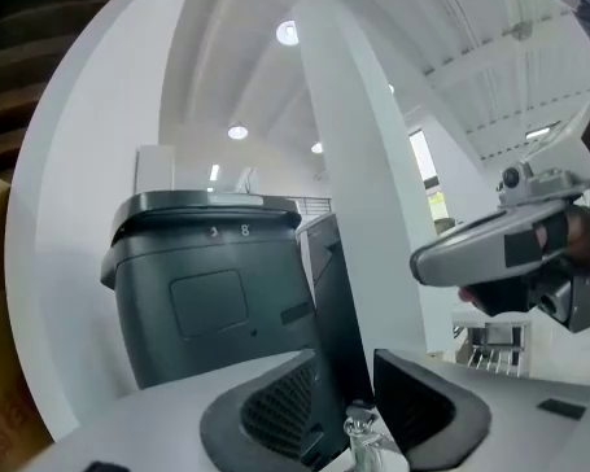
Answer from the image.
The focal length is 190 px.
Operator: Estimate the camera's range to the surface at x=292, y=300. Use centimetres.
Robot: approximately 54.7cm
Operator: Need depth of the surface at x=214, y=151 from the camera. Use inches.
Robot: approximately 211.8in
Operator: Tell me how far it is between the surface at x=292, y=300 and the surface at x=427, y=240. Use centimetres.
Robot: approximately 41.7cm
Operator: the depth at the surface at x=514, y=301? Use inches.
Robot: approximately 3.5in
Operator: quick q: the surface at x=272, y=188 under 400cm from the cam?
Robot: no
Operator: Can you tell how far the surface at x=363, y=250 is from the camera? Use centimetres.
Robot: approximately 54.1cm
